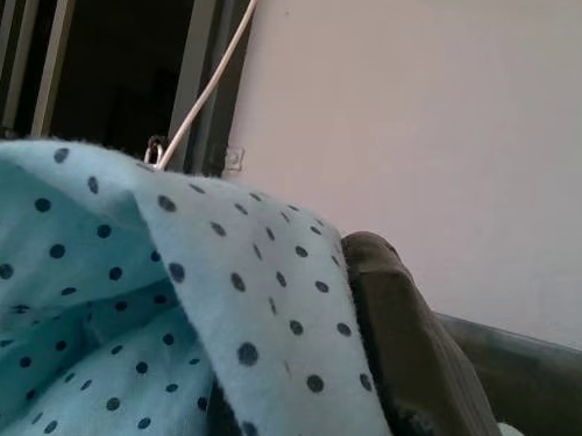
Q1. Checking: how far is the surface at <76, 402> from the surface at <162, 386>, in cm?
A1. Straight line: 1.7 centimetres.

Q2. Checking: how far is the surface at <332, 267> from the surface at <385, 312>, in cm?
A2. Straight line: 1.0 centimetres.

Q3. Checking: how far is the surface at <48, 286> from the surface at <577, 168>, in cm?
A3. Straight line: 54.6 centimetres.

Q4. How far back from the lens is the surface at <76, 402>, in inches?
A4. Roughly 3.1 inches.

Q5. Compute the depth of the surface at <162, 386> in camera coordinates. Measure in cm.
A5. About 7.3 centimetres from the camera.

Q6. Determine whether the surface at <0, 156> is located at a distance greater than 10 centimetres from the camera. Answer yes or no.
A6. no

